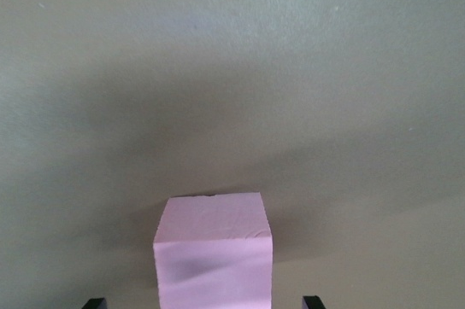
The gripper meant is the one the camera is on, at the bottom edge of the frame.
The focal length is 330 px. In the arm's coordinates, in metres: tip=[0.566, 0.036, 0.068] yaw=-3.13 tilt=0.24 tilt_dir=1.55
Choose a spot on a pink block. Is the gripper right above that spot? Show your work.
Pink block: at (213, 247)
Spot straight below the gripper: (207, 287)
Error right in the picture ≈ 0.004 m
Error up in the picture ≈ 0.024 m
Picture right, in the arm's axes = (cos(yaw), sin(yaw)) = (cos(-3.13), sin(-3.13)) = (-1.000, -0.012)
Picture up, in the arm's axes = (-sin(yaw), cos(yaw)) = (0.012, -1.000)
Move = error right × picture right + error up × picture up = 0.004 × (-1.000, -0.012) + 0.024 × (0.012, -1.000) = (-0.004, -0.024) m
New position = tip + move = (0.566, 0.036) + (-0.004, -0.024) = (0.562, 0.012) m
Distance to move = √((-0.004)² + (-0.024)²) = 0.024 m
Lined up (within 0.02 m)? 0.024 ≥ 0.02, so no
